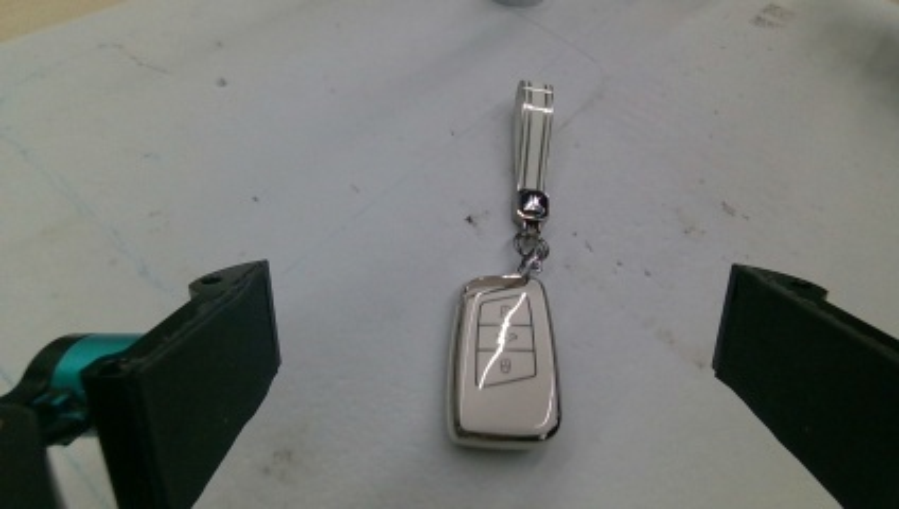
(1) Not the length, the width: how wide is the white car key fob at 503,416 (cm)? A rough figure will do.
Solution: roughly 4 cm
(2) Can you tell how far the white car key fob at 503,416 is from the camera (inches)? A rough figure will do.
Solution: roughly 6 in
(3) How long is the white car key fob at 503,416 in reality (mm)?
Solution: roughly 65 mm
